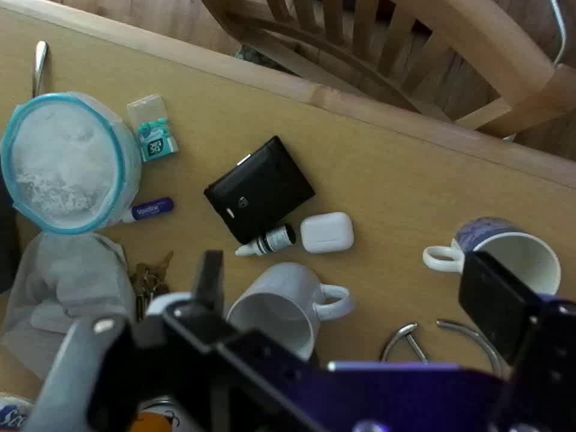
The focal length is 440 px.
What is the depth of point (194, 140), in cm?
54.3
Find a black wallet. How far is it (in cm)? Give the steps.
Location: (263, 188)
Edges: (222, 219), (296, 165)
Size in pixels = √((296 − 222)² + (219 − 165)²) = 92 px
True size ≈ 10.7 cm
Distance = focal length × true size / size in pixels = 440 × 10.7 / 92 = 51.2 cm
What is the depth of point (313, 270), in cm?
53.7
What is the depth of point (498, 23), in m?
0.36
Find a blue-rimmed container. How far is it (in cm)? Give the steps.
Location: (74, 186)
Edges: (53, 94), (88, 231)
Size in pixels = √((88 − 53)² + (231 − 94)²) = 141 px
True size ≈ 15.7 cm
Distance = focal length × true size / size in pixels = 440 × 15.7 / 141 = 49.0 cm
